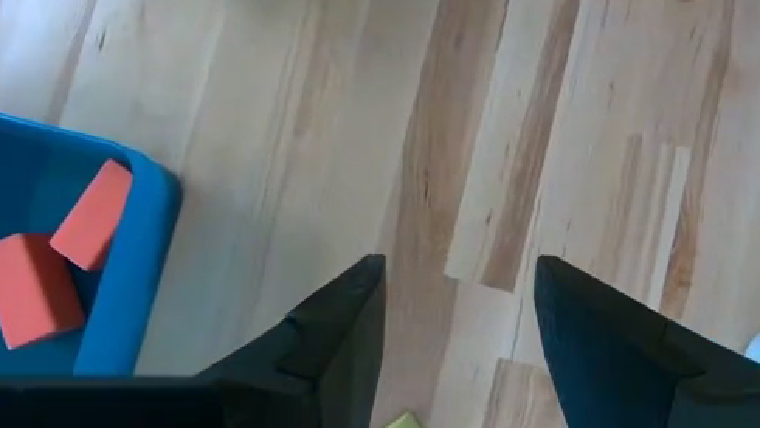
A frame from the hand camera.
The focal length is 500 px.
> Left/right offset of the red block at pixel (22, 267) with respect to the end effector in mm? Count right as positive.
-240
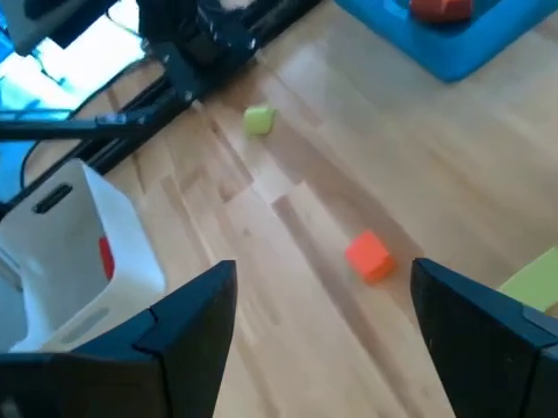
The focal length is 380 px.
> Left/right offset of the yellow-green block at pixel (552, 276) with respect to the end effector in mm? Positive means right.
+173
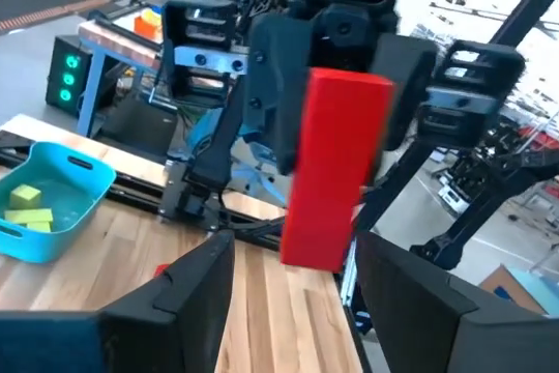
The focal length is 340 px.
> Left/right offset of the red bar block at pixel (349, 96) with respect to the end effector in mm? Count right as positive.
+15
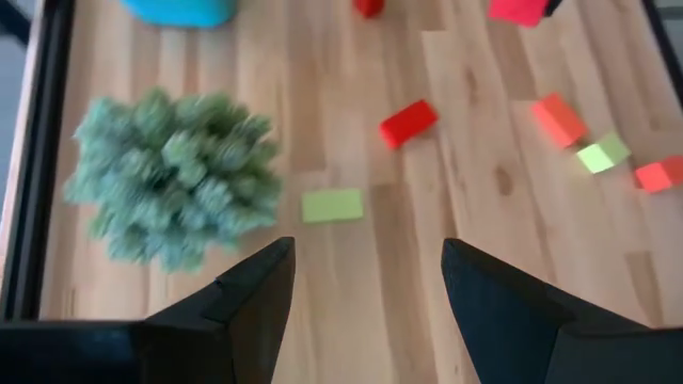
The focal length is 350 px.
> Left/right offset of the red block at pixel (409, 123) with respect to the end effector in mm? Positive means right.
+61
